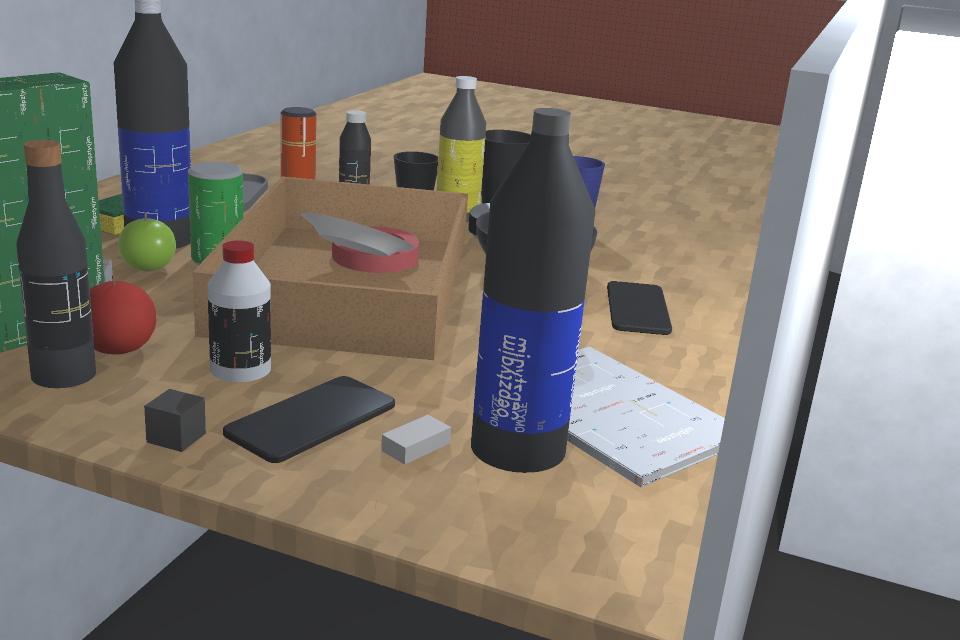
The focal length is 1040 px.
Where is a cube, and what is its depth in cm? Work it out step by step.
Position in the image: (175, 420)
Endpoints: (173, 390), (176, 450)
Size in pixels = √((176 − 173)² + (450 − 390)²) = 60 px
Physical size ≈ 5.4 cm
Distance from the camera = focal length × physical size / size in pixels = 1040 × 5.4 / 60 = 93.6 cm
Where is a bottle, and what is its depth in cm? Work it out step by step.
Position in the image: (54, 276)
Endpoints: (41, 140), (64, 387)
Size in pixels = √((64 − 41)² + (387 − 140)²) = 248 px
Physical size ≈ 23.5 cm
Distance from the camera = focal length × physical size / size in pixels = 1040 × 23.5 / 248 = 98.5 cm
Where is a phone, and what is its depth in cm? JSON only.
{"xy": [308, 419], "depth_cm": 96.1}
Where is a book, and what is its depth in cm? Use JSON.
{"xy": [637, 421], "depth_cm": 100.0}
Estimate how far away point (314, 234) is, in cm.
144.8
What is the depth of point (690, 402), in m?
1.04
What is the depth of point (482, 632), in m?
1.91
